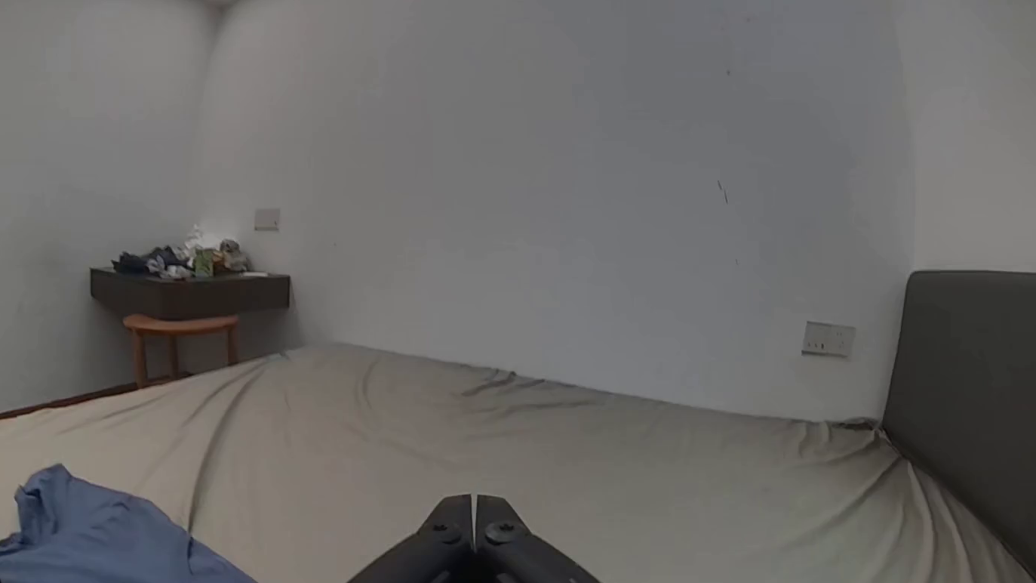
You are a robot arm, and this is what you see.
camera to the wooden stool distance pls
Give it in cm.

113.1 centimetres

